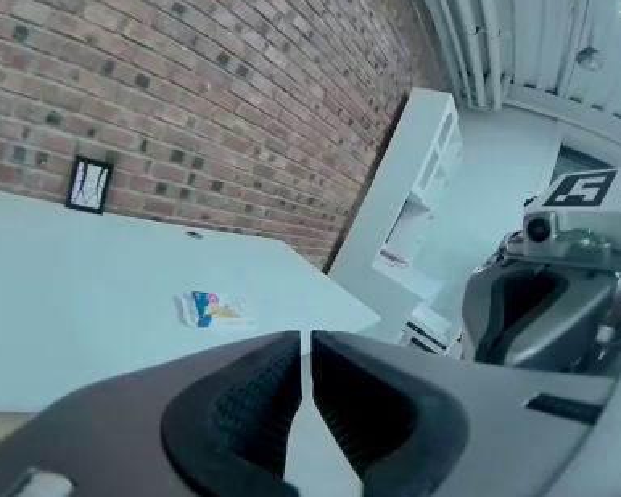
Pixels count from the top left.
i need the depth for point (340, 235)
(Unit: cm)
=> Somewhere near 169.6 cm.
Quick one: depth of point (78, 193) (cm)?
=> Estimated at 51.8 cm.
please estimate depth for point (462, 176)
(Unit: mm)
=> Point (462, 176) sits about 2202 mm away.
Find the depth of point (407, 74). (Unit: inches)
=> Point (407, 74) sits about 53.0 in away.
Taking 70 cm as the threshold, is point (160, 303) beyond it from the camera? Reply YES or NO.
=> NO
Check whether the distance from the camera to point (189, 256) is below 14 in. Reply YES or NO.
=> NO
